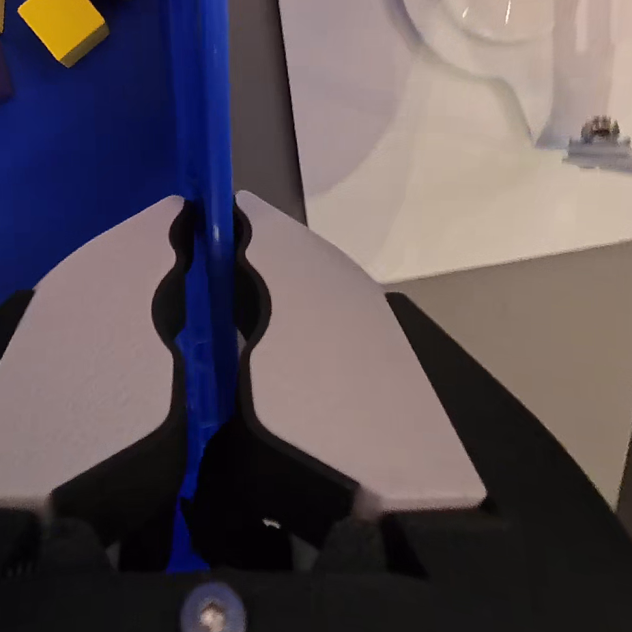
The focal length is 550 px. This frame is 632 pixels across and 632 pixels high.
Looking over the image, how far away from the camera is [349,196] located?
21.3 cm

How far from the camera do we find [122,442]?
0.07 m

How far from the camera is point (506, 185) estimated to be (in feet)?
0.75

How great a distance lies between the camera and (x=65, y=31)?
0.15 meters

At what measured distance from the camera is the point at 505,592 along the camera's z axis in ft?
0.21

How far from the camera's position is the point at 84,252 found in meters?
0.10

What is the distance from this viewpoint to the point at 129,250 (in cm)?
9.9

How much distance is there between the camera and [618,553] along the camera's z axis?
2.77 inches

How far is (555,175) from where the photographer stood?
23.1 centimetres
